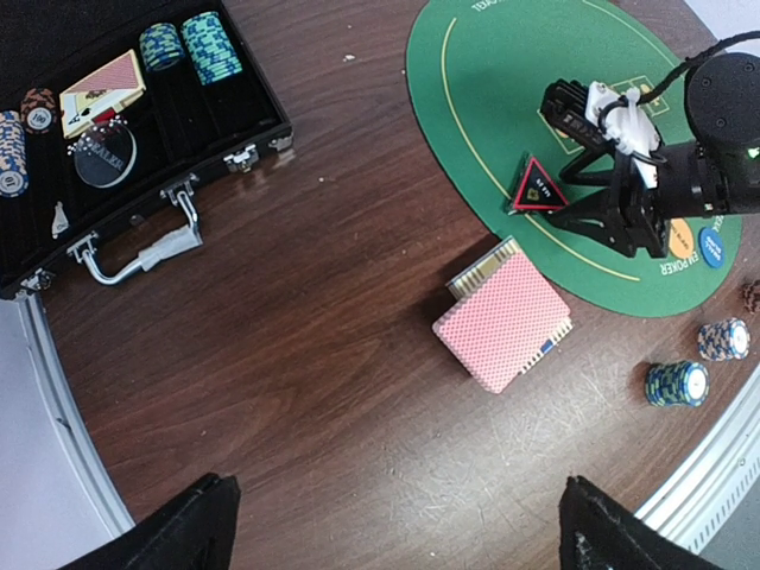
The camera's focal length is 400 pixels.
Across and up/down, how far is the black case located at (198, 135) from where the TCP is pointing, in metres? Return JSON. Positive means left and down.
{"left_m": 0.168, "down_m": -0.090}
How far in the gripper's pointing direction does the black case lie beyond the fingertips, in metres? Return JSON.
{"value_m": 0.264}
